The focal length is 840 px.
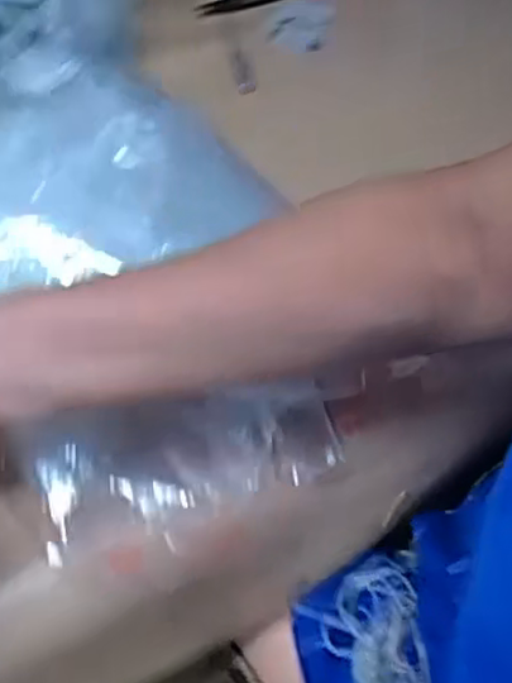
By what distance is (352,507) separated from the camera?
0.484 metres

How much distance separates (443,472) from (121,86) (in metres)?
0.373

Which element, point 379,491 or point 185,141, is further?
point 185,141

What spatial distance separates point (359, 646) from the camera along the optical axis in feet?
1.545

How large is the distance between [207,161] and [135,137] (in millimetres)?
55

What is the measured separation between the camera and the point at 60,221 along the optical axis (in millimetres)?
522

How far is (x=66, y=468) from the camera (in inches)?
17.07

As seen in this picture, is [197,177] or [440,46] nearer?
[197,177]

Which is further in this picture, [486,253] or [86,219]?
[86,219]

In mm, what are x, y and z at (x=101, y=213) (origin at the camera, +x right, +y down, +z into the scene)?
(-101, -85, 543)

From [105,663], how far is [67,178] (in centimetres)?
29.7

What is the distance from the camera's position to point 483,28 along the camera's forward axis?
0.796 metres

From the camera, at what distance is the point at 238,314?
369mm

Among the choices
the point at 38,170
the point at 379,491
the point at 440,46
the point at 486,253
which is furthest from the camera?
the point at 440,46

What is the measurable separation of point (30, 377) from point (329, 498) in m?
0.183

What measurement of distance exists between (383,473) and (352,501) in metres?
0.024

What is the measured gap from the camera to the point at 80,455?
43.7 cm

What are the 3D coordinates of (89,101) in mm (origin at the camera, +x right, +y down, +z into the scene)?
(-122, -176, 598)

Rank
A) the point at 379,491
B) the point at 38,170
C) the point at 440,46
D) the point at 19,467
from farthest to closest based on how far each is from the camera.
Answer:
the point at 440,46 > the point at 38,170 > the point at 379,491 > the point at 19,467

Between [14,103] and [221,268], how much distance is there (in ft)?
0.941

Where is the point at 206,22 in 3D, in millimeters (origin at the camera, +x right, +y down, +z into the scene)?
(-47, -303, 770)

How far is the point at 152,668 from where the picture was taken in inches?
19.09

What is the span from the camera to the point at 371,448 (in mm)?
476
